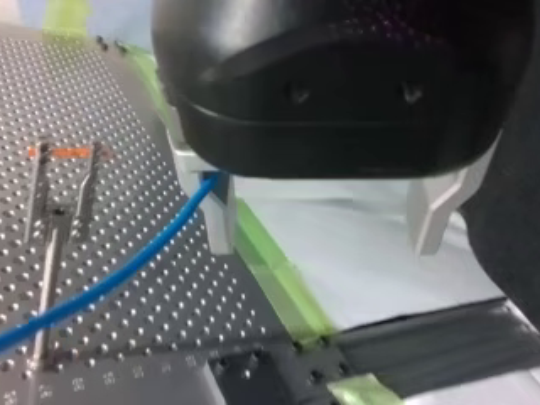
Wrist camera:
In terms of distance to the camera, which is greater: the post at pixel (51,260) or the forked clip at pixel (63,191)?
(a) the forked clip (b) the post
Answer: a
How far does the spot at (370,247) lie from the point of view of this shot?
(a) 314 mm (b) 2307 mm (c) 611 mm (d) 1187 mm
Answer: c
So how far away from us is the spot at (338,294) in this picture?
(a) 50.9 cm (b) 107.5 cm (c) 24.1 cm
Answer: a
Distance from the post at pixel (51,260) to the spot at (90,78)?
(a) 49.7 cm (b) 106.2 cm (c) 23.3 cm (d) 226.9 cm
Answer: a
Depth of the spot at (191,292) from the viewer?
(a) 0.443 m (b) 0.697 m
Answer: a
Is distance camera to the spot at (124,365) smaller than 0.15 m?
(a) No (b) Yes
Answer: a
